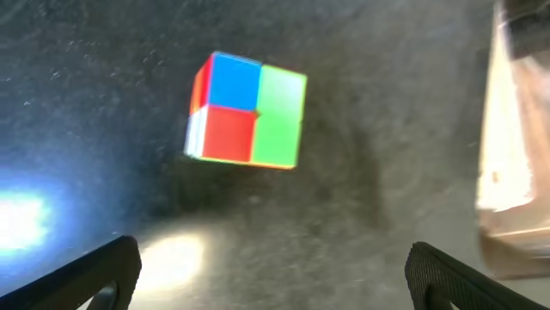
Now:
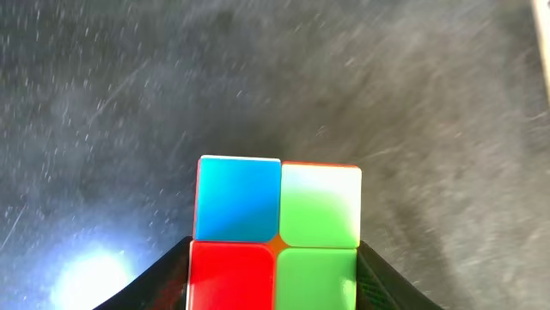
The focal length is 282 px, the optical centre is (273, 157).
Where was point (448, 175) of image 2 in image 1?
[399, 118]
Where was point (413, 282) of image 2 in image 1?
[350, 192]
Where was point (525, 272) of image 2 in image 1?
[433, 214]
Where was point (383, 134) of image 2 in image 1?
[357, 66]
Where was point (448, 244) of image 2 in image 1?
[384, 173]
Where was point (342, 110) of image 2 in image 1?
[330, 33]
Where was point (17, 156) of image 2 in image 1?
out of view
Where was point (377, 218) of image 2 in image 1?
[336, 131]
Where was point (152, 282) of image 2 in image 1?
on the gripper
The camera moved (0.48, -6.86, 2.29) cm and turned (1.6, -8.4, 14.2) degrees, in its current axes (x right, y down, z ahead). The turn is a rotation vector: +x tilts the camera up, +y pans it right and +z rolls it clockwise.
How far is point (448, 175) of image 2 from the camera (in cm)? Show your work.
In image 1: (399, 118)
Lens distortion: small
With the camera's turn undone = (399, 118) rotated by (-1.6, 8.4, -14.2) degrees = (437, 86)
Parallax in y = 86 - 175 = -89 px
Pixels from centre = 86 - 157 = -71 px
Depth = (focal length × move down - pixels from centre × move ahead) / parallax = (282 × (-6.86) - (-71) × 2.29) / (-89) = (-1934.52 - (-162.59)) / (-89) = -1771.93 / (-89) = 19.9 cm
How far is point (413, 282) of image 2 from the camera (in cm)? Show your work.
In image 1: (350, 192)
Lens distortion: small
With the camera's turn undone = (350, 192) rotated by (-1.6, 8.4, -14.2) degrees = (404, 176)
Parallax in y = 176 - 282 = -106 px
Pixels from centre = 176 - 157 = 19 px
Depth = (focal length × move down - pixels from centre × move ahead) / parallax = (282 × (-6.86) - 19 × 2.29) / (-106) = (-1934.52 - 43.51) / (-106) = -1978.03 / (-106) = 18.7 cm
